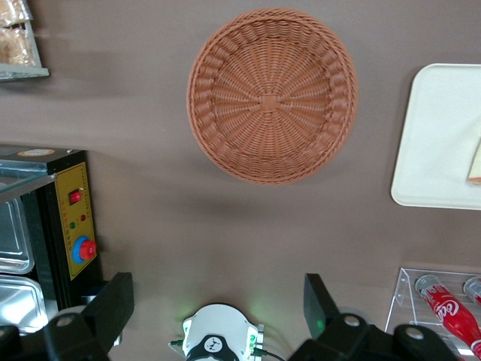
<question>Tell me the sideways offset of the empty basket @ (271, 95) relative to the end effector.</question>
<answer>6.8 centimeters right</answer>
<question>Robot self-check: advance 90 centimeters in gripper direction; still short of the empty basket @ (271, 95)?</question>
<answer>Nope</answer>
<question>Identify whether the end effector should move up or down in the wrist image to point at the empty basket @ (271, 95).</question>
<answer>Up</answer>
